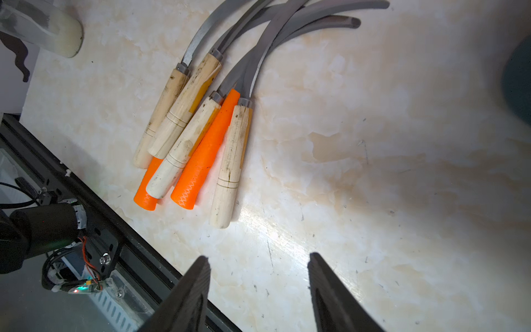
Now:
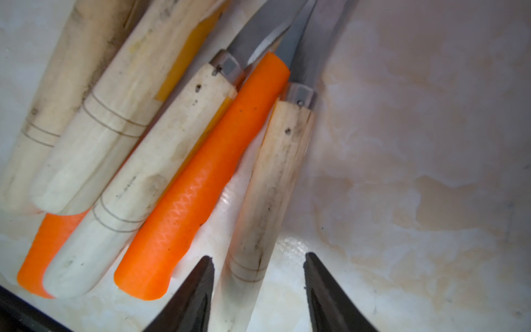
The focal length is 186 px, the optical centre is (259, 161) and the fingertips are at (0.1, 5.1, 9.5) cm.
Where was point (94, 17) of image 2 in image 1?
[171, 87]
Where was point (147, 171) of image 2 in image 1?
[185, 138]
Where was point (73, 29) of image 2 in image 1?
[164, 93]
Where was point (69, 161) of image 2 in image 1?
[159, 135]
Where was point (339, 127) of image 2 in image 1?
[267, 115]
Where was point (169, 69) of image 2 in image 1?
[193, 100]
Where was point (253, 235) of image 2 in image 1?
[225, 163]
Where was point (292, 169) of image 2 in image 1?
[240, 132]
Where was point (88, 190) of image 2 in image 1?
[165, 147]
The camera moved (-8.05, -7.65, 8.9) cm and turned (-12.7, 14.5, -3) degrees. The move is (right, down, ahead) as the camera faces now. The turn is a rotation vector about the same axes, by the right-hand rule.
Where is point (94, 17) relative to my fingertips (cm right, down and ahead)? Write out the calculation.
Same point in image 1: (171, 87)
Lens distortion: small, but non-square pixels can throw off triangulation
Depth by eye ≈ 8.1 cm
Right of the camera ≈ -7.2 cm
Down from the camera ≈ -5.9 cm
Offset = (right, down, depth) - fingertips = (-7.2, -5.9, 8.1) - (0.1, 5.1, 9.5) = (-7.3, -11.0, -1.4) cm
Would the fingertips close on that exact spot? no
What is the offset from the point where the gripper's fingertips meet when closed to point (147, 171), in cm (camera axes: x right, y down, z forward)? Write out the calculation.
Same point in image 1: (185, 138)
Lens distortion: small
Without the rotation = (185, 138) rotated by (12.7, -14.5, 3) degrees = (118, 80)
Parallax in y = 80 - 171 = -91 px
Pixels from centre = 80 - 161 = -81 px
Depth = (focal length * move down - pixels from centre * move ahead) / parallax = (186 * (-7.65) - (-81) * 8.9) / (-91) = (-1422.9 - (-720.9)) / (-91) = -702 / (-91) = 7.7 cm
Right of the camera = (x - centre x) * depth / focal length = (147 - 259) * 7.7 / 186 = -4.6 cm
Down from the camera = (y - centre y) * depth / focal length = (171 - 161) * 7.7 / 186 = 0.4 cm
Offset = (right, down, depth) - fingertips = (-4.6, 0.4, 7.7) - (0.1, 5.1, 9.5) = (-4.7, -4.7, -1.8) cm
Would the fingertips close on that exact spot? no
